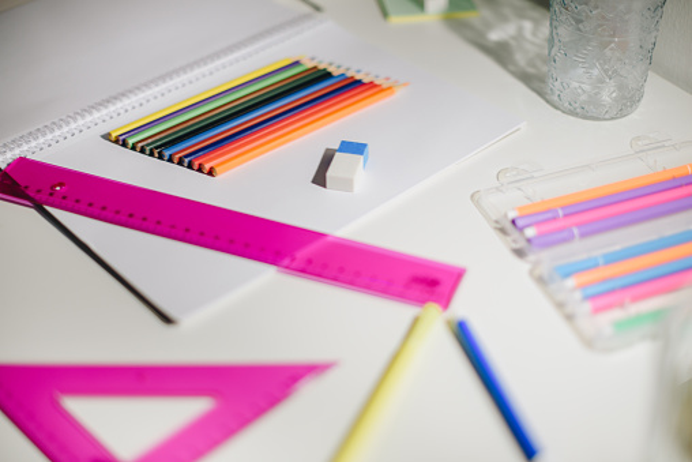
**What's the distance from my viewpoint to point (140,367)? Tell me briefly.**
29.6 inches, roughly.

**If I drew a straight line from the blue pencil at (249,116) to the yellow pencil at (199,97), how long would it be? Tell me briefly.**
My estimate is 2.2 inches.

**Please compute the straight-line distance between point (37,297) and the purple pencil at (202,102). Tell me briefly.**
It's about 8.9 inches.

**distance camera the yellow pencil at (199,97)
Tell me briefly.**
37.4 inches or so.

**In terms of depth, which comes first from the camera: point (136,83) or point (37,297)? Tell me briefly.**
Point (37,297) sits closer.

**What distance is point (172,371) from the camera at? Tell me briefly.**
Somewhere near 29.4 inches.

